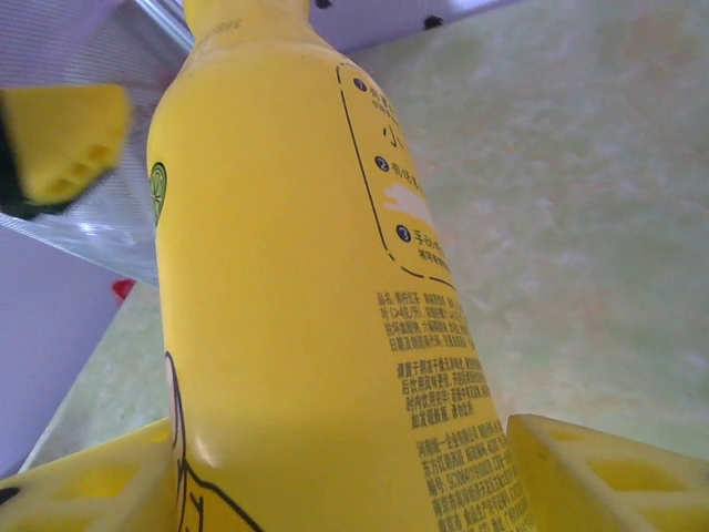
distance camera to point [273, 467] ... 61 millimetres
point [678, 238] z distance from camera ... 220 millimetres
point [540, 264]–point [692, 487] distance ... 214 millimetres
d(point [330, 502], point [326, 423]) ... 10 millimetres
